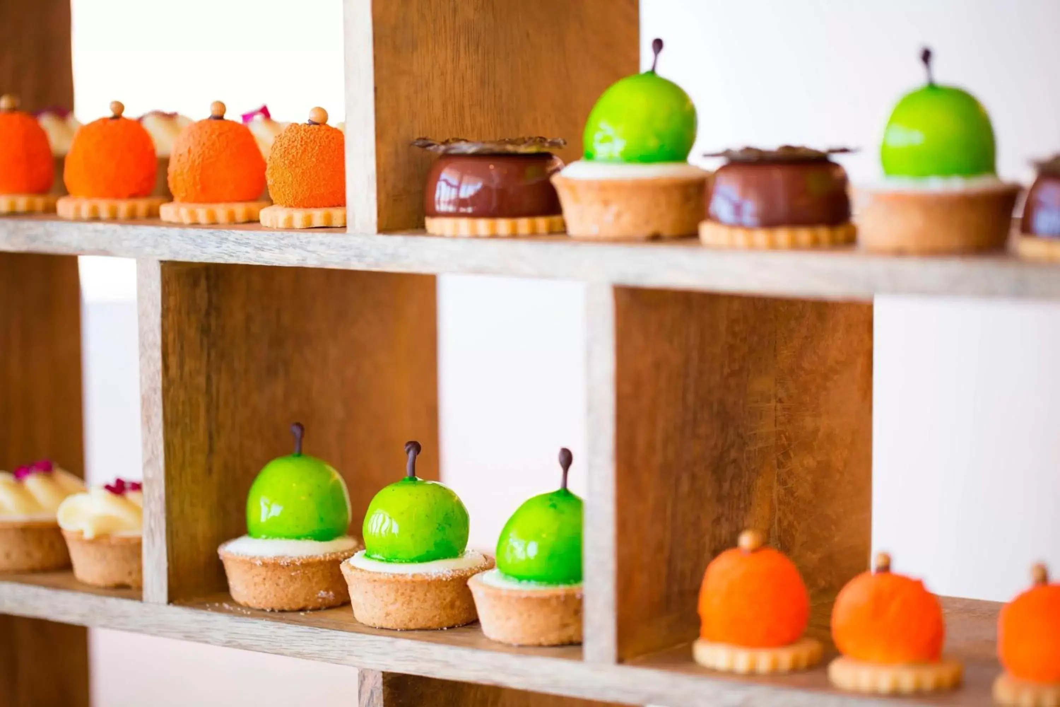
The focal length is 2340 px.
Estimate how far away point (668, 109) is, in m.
0.850
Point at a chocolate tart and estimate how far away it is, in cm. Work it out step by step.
Pixel: (778, 199)
Endpoints: (707, 203), (848, 197)
Span in pixels = sqrt((848 - 707)^2 + (203 - 197)^2) = 141 px
Actual span: about 5.0 cm
Distance = focal length * actual span / span in pixels = 2340 * 5.0 / 141 = 83.0 cm
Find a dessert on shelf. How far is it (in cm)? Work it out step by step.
Pixel: (936, 178)
Endpoints: (928, 252), (930, 51)
Span in pixels = sqrt((930 - 928)^2 + (252 - 51)^2) = 201 px
Actual span: about 6.8 cm
Distance = focal length * actual span / span in pixels = 2340 * 6.8 / 201 = 79.2 cm
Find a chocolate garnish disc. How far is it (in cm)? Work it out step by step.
Pixel: (491, 145)
Endpoints: (412, 145), (566, 143)
Span in pixels = sqrt((566 - 412)^2 + (145 - 143)^2) = 154 px
Actual span: about 5.8 cm
Distance = focal length * actual span / span in pixels = 2340 * 5.8 / 154 = 88.1 cm
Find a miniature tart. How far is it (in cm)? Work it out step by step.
Pixel: (492, 188)
Endpoints: (424, 188), (553, 187)
Span in pixels = sqrt((553 - 424)^2 + (188 - 187)^2) = 129 px
Actual span: about 4.9 cm
Distance = focal length * actual span / span in pixels = 2340 * 4.9 / 129 = 88.9 cm
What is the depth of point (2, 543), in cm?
103.2
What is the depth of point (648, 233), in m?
0.847
